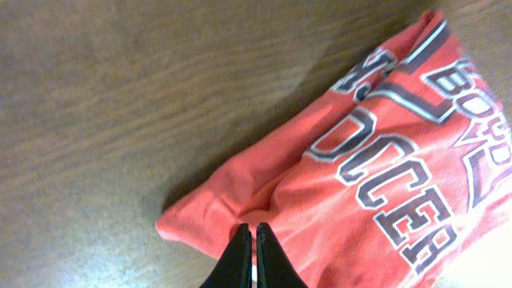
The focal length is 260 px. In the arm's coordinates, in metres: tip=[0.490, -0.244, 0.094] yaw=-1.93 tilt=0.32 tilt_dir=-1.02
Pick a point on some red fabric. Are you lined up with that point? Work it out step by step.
Red fabric: pixel (374, 181)
Spot straight below the gripper: (230, 168)
Error right in the picture ≈ 0.094 m
Error up in the picture ≈ -0.006 m
Picture right, in the arm's axes = (cos(yaw), sin(yaw)) = (cos(-1.93), sin(-1.93)) = (-0.352, -0.936)
Picture up, in the arm's axes = (-sin(yaw), cos(yaw)) = (0.936, -0.352)
Move = error right × picture right + error up × picture up = 0.094 × (-0.352, -0.936) + (-0.006) × (0.936, -0.352) = (-0.039, -0.086) m
Goal = tip + move = (0.490, -0.244) + (-0.039, -0.086) = (0.451, -0.330) m
Length of the move = √((-0.039)² + (-0.086)²) = 0.094 m
Lined up (within 0.02 m)? 0.094 ≥ 0.02, so no
